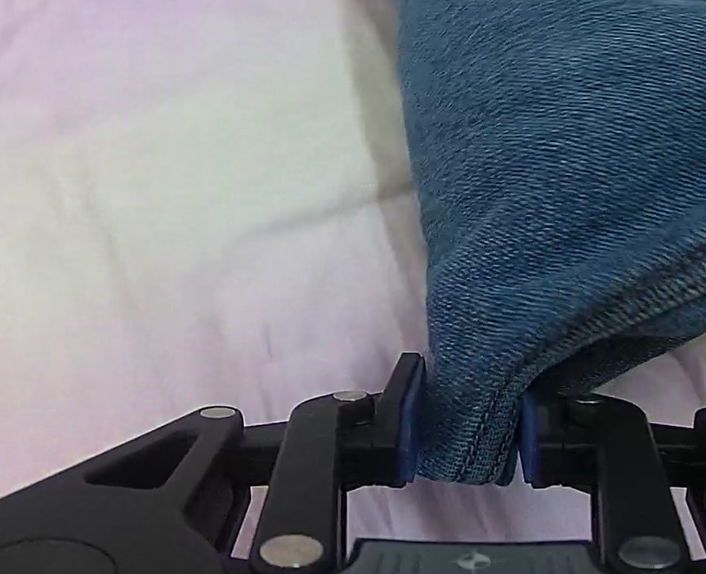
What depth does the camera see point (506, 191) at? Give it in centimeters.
12.9
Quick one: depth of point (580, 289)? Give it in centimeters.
11.5
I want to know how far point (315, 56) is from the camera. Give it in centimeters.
21.4
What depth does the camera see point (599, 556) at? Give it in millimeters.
60
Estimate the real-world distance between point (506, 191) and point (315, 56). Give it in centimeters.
11.7
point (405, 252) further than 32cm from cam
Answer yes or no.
no
